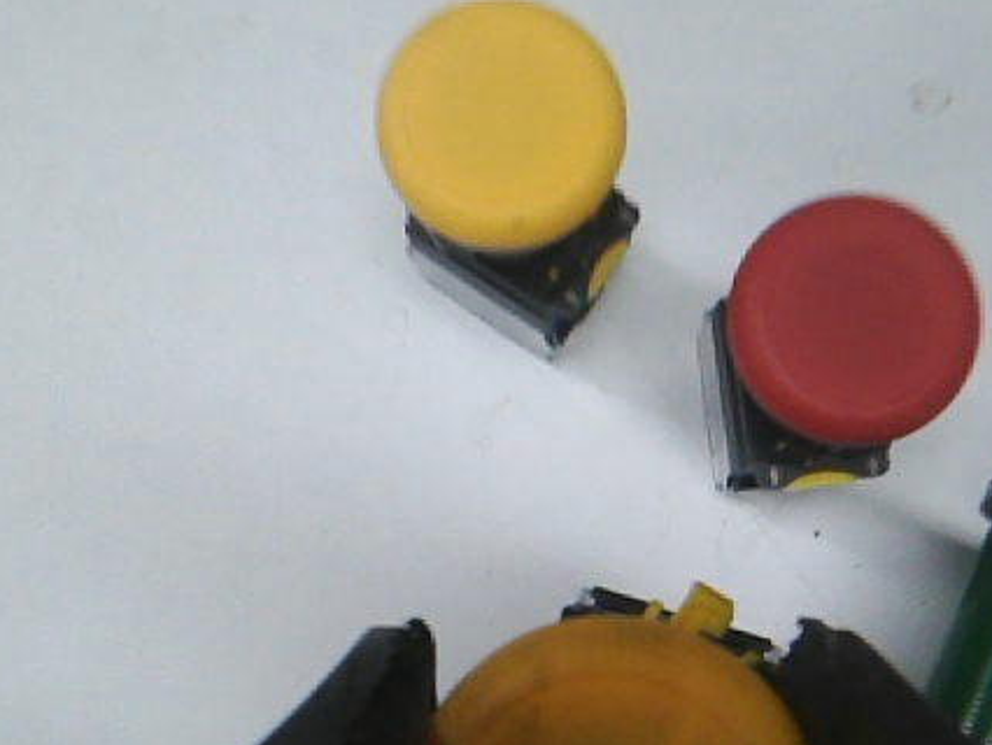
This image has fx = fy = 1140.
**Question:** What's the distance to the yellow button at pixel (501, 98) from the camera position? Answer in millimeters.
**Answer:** 176 millimetres.

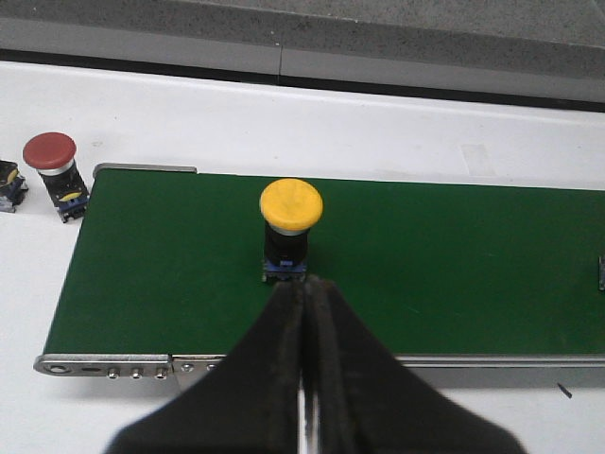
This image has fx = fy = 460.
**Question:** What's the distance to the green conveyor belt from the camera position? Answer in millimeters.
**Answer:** 348 millimetres.

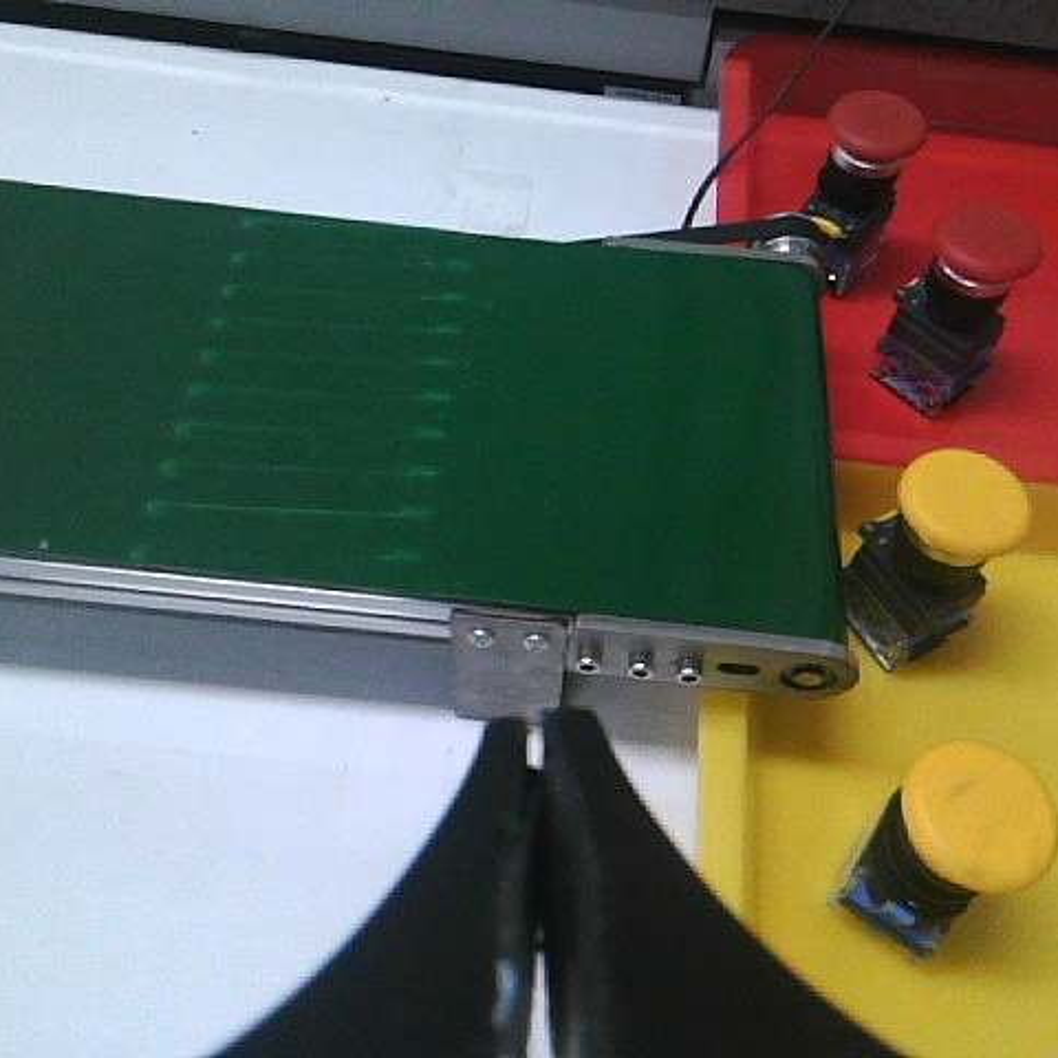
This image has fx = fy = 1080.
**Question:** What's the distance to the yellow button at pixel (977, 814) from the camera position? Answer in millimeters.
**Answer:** 269 millimetres.

